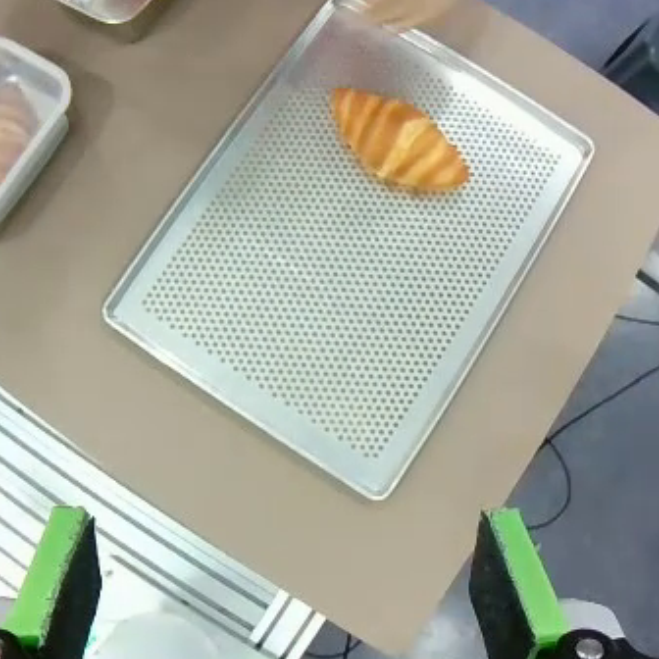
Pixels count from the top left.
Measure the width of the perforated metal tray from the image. About 30.8 cm
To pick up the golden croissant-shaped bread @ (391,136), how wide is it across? About 7.3 cm
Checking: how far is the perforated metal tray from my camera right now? About 64.0 cm
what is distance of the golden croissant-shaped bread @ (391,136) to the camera About 61.3 cm
